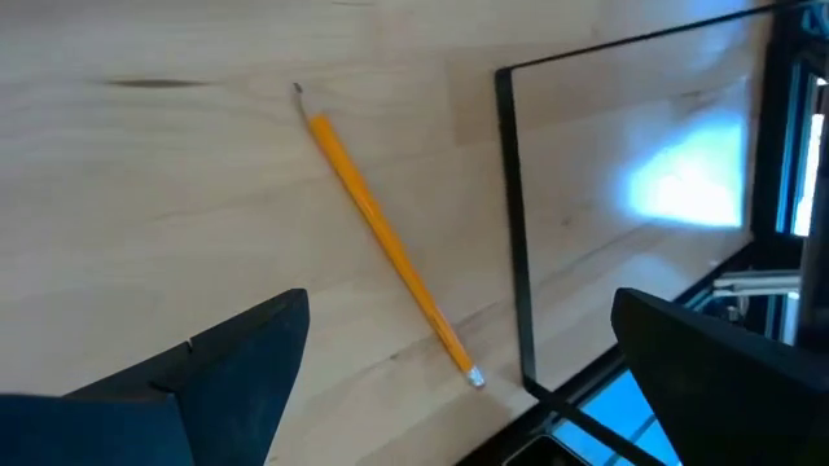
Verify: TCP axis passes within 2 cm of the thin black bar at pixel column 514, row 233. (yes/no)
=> No
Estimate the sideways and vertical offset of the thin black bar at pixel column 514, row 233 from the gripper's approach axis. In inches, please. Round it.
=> It's 2 in to the right and 1 in down in the gripper's frame.
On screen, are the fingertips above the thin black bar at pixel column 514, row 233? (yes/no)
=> No.
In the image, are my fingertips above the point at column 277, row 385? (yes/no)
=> Yes.
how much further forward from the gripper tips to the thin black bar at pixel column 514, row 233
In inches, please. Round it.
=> 6 in from the fingertips.
